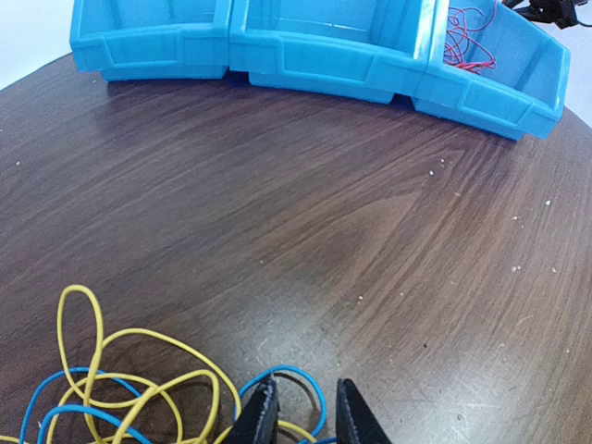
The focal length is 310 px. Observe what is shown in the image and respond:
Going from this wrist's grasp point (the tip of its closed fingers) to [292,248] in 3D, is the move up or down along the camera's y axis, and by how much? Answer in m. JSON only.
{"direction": "up", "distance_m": 0.044}

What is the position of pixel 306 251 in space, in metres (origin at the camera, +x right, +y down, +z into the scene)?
(0.001, 0.010, 0.162)

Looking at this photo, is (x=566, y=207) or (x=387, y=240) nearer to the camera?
(x=387, y=240)

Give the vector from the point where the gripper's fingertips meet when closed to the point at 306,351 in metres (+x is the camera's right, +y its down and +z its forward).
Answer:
(0.000, 0.001, 0.039)

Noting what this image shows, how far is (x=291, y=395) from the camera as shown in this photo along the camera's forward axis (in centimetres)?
12.0

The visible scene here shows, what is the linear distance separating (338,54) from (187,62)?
4.79 inches

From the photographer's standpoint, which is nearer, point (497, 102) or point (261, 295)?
point (261, 295)

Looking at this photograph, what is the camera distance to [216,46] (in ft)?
0.677

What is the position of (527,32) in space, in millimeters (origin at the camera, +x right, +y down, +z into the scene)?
(248, -220, 235)

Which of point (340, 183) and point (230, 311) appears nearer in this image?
point (230, 311)

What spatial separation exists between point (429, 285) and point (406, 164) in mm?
96

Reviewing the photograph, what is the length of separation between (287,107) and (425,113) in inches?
5.03

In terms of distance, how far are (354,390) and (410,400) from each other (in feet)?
0.197

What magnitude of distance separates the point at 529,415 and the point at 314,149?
21.4 centimetres

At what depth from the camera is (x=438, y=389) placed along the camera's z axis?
125 millimetres

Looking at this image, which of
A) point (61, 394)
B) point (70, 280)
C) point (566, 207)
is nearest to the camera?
point (61, 394)

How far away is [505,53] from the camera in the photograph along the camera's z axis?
0.280m

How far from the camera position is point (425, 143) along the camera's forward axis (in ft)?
0.762

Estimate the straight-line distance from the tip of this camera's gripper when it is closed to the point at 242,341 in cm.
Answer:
4.7

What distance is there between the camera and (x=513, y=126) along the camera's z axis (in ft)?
0.772

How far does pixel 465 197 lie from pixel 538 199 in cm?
8.9

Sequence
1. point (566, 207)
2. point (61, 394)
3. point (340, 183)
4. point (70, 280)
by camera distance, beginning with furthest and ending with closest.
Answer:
point (566, 207) → point (340, 183) → point (70, 280) → point (61, 394)

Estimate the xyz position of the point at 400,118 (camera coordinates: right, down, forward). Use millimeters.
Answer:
(84, -97, 249)

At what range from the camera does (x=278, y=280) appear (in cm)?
15.1

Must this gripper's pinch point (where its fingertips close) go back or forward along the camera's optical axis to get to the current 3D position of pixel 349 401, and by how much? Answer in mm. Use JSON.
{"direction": "back", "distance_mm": 18}

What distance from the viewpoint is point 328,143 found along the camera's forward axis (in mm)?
215

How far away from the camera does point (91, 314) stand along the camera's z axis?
0.125 m
